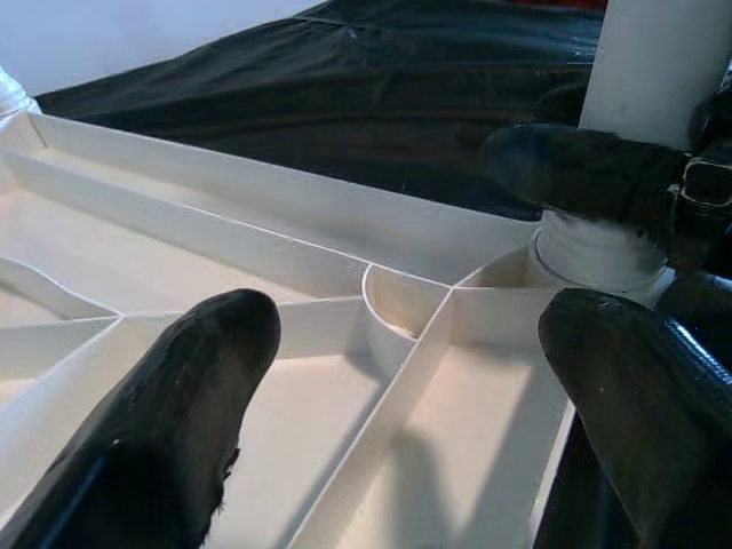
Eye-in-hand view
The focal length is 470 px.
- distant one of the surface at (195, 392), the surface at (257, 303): The surface at (257, 303).
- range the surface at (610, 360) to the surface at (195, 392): 0.066 metres.
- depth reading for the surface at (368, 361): 0.187 metres.
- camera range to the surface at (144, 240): 0.268 metres.
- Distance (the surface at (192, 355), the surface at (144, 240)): 0.226 metres.
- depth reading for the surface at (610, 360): 0.077 metres.
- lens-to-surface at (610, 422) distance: 0.075 metres.
